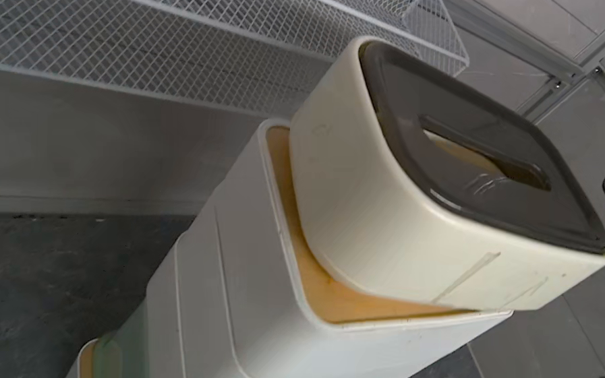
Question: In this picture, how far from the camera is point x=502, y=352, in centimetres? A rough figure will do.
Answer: 83

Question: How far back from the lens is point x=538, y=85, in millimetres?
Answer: 731

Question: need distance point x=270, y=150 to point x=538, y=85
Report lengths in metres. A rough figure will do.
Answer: 0.66

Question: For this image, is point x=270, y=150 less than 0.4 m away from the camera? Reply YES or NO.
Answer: YES

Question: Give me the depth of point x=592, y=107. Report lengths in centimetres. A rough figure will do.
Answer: 70

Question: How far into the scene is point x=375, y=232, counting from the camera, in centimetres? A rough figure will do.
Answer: 19

